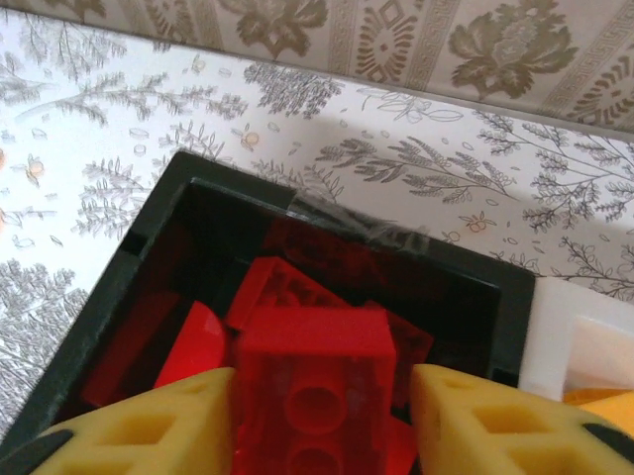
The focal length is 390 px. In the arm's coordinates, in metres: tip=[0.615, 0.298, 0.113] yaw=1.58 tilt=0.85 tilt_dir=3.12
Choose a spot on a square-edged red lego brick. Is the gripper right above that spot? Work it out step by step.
Square-edged red lego brick: at (313, 380)
Spot straight below the gripper: (324, 384)
Error right in the image ~ -0.003 m
Error up in the image ~ 0.001 m
Image right, in the arm's axes = (cos(yaw), sin(yaw)) = (cos(1.58), sin(1.58)) = (-0.009, 1.000)
Image up, in the arm's axes = (-sin(yaw), cos(yaw)) = (-1.000, -0.009)
Move = error right * image right + error up * image up = -0.003 * (-0.009, 1.000) + 0.001 * (-1.000, -0.009) = (-0.001, -0.003) m
Goal = tip + move = (0.615, 0.298) + (-0.001, -0.003) = (0.614, 0.295) m
Length of the move = sqrt((-0.001)**2 + (-0.003)**2) = 0.003 m
Lined up (within 0.02 m)? 0.003 < 0.02, so yes
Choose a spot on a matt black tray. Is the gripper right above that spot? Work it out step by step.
Matt black tray: at (105, 302)
Spot straight below the gripper: (324, 384)
Error right in the image ~ -0.061 m
Error up in the image ~ 0.024 m
Image right, in the arm's axes = (cos(yaw), sin(yaw)) = (cos(1.58), sin(1.58)) = (-0.009, 1.000)
Image up, in the arm's axes = (-sin(yaw), cos(yaw)) = (-1.000, -0.009)
Move = error right * image right + error up * image up = -0.061 * (-0.009, 1.000) + 0.024 * (-1.000, -0.009) = (-0.023, -0.061) m
Goal = tip + move = (0.615, 0.298) + (-0.023, -0.061) = (0.592, 0.237) m
Length of the move = sqrt((-0.023)**2 + (-0.061)**2) = 0.065 m
Lined up (within 0.02 m)? 0.065 >= 0.02, so no
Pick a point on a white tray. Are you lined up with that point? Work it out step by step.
White tray: at (584, 346)
Spot straight below the gripper: (324, 384)
Error right in the image ~ 0.082 m
Error up in the image ~ 0.010 m
Image right, in the arm's axes = (cos(yaw), sin(yaw)) = (cos(1.58), sin(1.58)) = (-0.009, 1.000)
Image up, in the arm's axes = (-sin(yaw), cos(yaw)) = (-1.000, -0.009)
Move = error right * image right + error up * image up = 0.082 * (-0.009, 1.000) + 0.010 * (-1.000, -0.009) = (-0.011, 0.082) m
Goal = tip + move = (0.615, 0.298) + (-0.011, 0.082) = (0.604, 0.380) m
Length of the move = sqrt((-0.011)**2 + 0.082**2) = 0.083 m
Lined up (within 0.02 m)? 0.083 >= 0.02, so no
